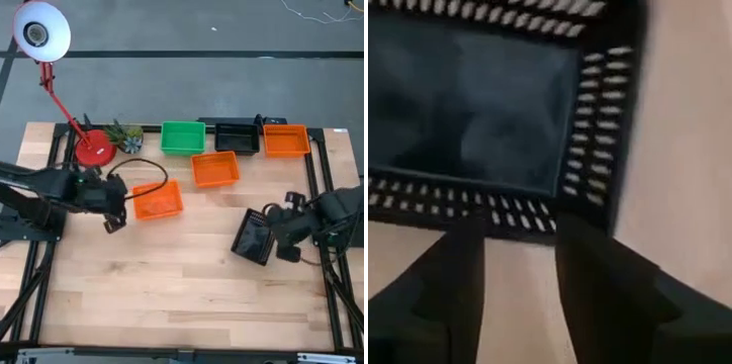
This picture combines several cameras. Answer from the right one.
1. Estimate the distance from the camera to the black basket at (448, 107).
A: 149 millimeters
B: 220 millimeters
B: 220 millimeters
2. distance camera the surface at (679, 116)
A: 144 millimeters
B: 248 millimeters
C: 425 millimeters
D: 728 millimeters
B: 248 millimeters
3. In this picture, how far from the camera is the surface at (436, 232)?
A: 224 millimeters
B: 417 millimeters
C: 779 millimeters
D: 120 millimeters
A: 224 millimeters
4. I need the actual distance from the black basket at (448, 107) to the surface at (679, 116), not the on-screen one.
A: 125 millimeters
B: 61 millimeters
A: 125 millimeters
5. So which is further, the surface at (660, 75) or the surface at (434, 260)?
A: the surface at (660, 75)
B: the surface at (434, 260)
A: the surface at (660, 75)
6. closest to cam between the surface at (628, 271) and the surface at (444, 148)?
A: the surface at (628, 271)
B: the surface at (444, 148)
A: the surface at (628, 271)
7. What's the camera's distance to the surface at (628, 83)?
A: 191 millimeters
B: 409 millimeters
C: 89 millimeters
A: 191 millimeters
